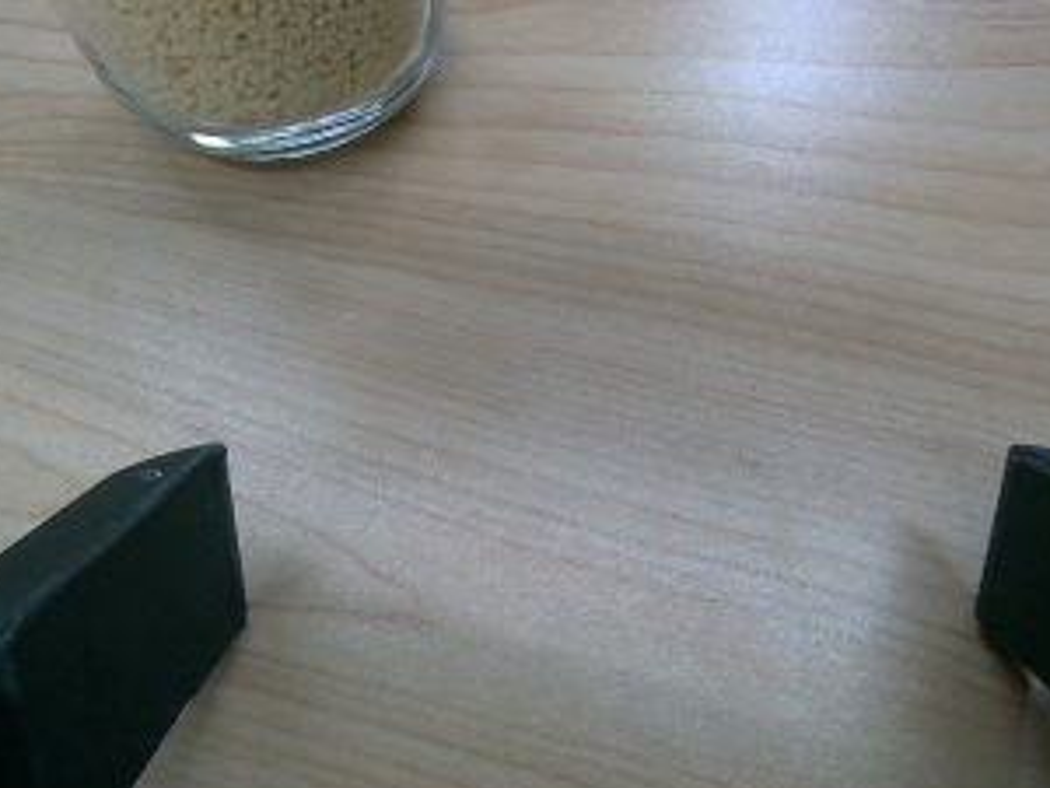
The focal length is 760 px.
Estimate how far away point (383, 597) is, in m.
0.10
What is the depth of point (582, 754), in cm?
8.8
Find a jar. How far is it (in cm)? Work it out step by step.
Pixel: (264, 78)
Edge pixels: (103, 80), (421, 80)
Apparent size = 421 - 103 = 318 px
Actual size ≈ 4.8 cm
Distance from the camera = focal length * actual size / apparent size = 760 * 4.8 / 318 = 11.5 cm
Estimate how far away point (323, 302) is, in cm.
11.7
